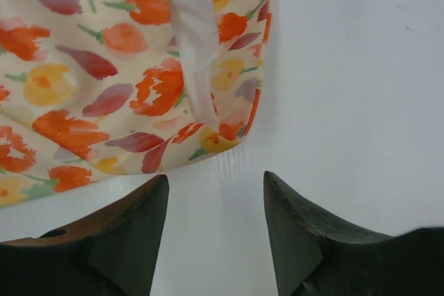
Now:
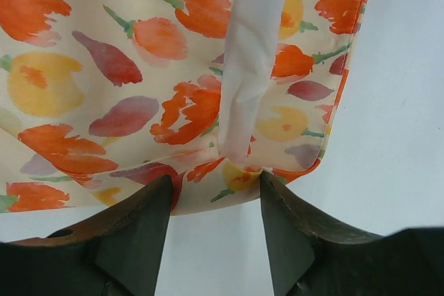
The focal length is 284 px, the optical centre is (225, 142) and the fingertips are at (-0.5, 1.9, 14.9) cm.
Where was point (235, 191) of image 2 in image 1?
[208, 150]
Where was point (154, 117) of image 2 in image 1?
[130, 96]
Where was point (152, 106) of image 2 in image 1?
[128, 89]
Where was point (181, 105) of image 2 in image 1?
[151, 84]
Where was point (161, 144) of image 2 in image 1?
[141, 115]
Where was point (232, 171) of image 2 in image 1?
[207, 132]
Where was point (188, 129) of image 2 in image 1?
[161, 101]
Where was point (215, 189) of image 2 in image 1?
[191, 149]
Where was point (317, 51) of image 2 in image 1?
[248, 9]
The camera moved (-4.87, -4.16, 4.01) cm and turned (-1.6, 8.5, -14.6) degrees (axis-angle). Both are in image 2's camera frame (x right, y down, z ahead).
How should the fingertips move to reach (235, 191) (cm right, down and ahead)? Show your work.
Same point in image 1: (208, 150)
Lens distortion: small
Corrected for the turn = (208, 150) rotated by (1.6, -8.5, 14.6) degrees = (165, 132)
Disparity in x = 165 - 235 = -70 px
Pixels from centre = 165 - 225 = -60 px
Depth = (focal length * move right - pixels from centre * move ahead) / disparity = (284 * (-4.87) - (-60) * 4.01) / (-70) = (-1383.08 - (-240.6)) / (-70) = -1142.48 / (-70) = 16.3 cm
Right of the camera = (x - centre x) * depth / focal length = (235 - 225) * 16.3 / 284 = 0.6 cm
Down from the camera = (y - centre y) * depth / focal length = (191 - 142) * 16.3 / 284 = 2.8 cm
Offset = (right, down, depth) - fingertips = (0.6, 2.8, 16.3) - (-0.5, 1.9, 14.9) = (1.1, 0.9, 1.4) cm
Between the fingers? maybe
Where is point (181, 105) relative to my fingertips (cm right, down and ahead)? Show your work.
Same point in image 1: (151, 84)
Lens distortion: small
Corrected for the turn = (151, 84) rotated by (1.6, -8.5, 14.6) degrees = (123, 49)
Disparity in x = 123 - 181 = -58 px
Pixels from centre = 123 - 225 = -102 px
Depth = (focal length * move right - pixels from centre * move ahead) / disparity = (284 * (-4.87) - (-102) * 4.01) / (-58) = (-1383.08 - (-409.02)) / (-58) = -974.06 / (-58) = 16.8 cm
Right of the camera = (x - centre x) * depth / focal length = (181 - 225) * 16.8 / 284 = -2.6 cm
Down from the camera = (y - centre y) * depth / focal length = (105 - 142) * 16.8 / 284 = -2.2 cm
Offset = (right, down, depth) - fingertips = (-2.6, -2.2, 16.8) - (-0.5, 1.9, 14.9) = (-2.1, -4.1, 1.9) cm
Between the fingers? no
